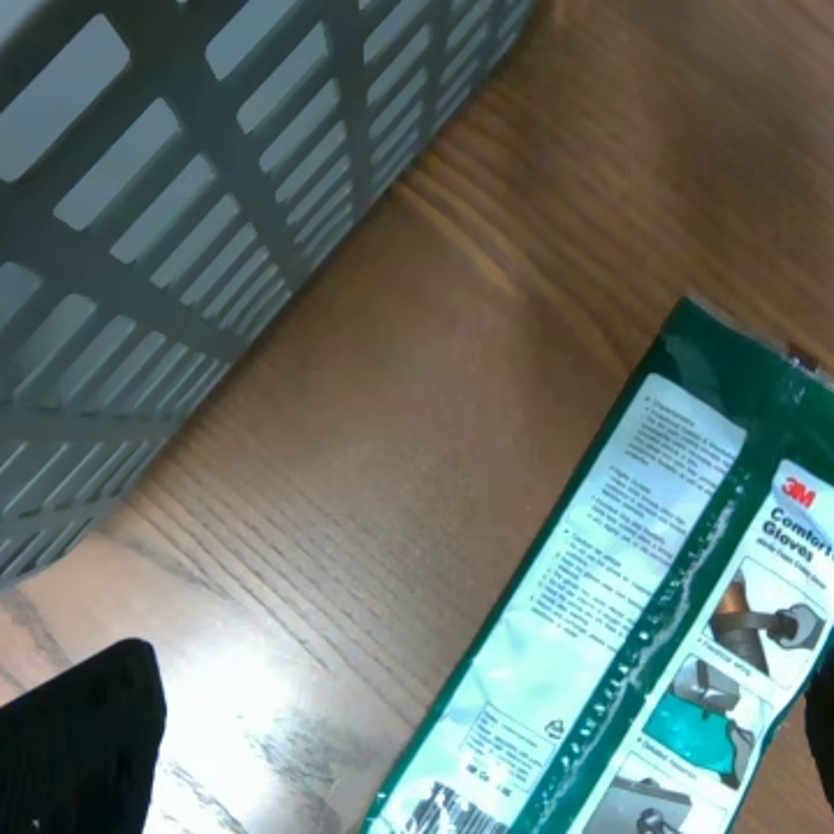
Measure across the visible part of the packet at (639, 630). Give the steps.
Physical size ≈ 12.8 cm
Endpoints: (524, 561), (780, 716)
Size in the image = √((780 − 524)² + (716 − 561)²) = 299 px
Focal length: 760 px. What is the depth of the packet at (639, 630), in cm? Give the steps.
Distance from the camera = focal length × physical size ÷ size in the image = 760 × 12.8 ÷ 299 = 32.5 cm
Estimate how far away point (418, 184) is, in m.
0.348
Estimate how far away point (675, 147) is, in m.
0.357
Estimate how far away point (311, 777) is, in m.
0.321
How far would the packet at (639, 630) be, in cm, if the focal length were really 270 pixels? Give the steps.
Distance from the camera = focal length × physical size ÷ size in the image = 270 × 12.8 ÷ 299 = 11.6 cm
